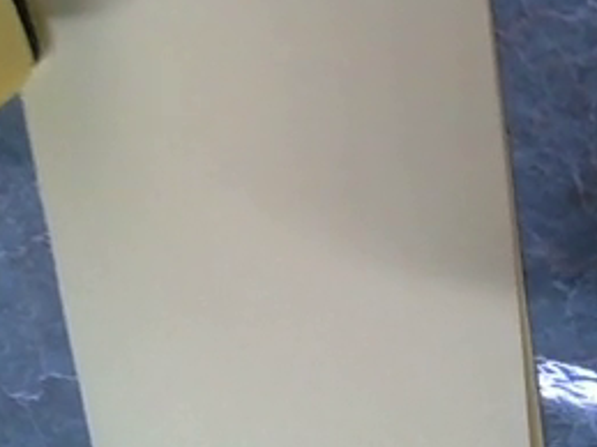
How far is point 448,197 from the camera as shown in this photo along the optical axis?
0.371ft

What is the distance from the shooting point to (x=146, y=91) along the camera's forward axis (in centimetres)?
14.5

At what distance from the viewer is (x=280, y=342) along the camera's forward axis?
14.2cm

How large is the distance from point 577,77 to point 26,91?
0.10m

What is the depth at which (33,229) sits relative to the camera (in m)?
0.18

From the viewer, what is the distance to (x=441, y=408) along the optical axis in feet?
0.41

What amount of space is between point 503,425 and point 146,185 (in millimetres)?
70

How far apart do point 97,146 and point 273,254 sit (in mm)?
40

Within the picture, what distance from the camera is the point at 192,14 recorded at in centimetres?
13.4

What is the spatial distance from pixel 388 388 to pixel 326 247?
2.2 cm

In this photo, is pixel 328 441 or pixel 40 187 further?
pixel 40 187

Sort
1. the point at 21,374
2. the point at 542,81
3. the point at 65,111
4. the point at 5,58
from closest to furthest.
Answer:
the point at 542,81 < the point at 5,58 < the point at 65,111 < the point at 21,374

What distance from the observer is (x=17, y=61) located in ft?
0.45

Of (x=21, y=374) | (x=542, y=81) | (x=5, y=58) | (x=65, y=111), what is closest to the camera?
(x=542, y=81)

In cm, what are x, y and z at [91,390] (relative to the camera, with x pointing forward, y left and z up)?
(18.1, 3.9, -3.2)

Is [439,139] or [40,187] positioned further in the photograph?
[40,187]

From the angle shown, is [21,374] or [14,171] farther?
[21,374]

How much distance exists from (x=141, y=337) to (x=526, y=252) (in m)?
0.08

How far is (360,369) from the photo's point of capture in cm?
13.2

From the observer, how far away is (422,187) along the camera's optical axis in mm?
115

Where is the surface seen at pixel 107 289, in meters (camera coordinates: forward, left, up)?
(0.168, 0.033, -0.011)

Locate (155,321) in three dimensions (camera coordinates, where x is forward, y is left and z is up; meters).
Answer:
(0.161, 0.024, -0.017)
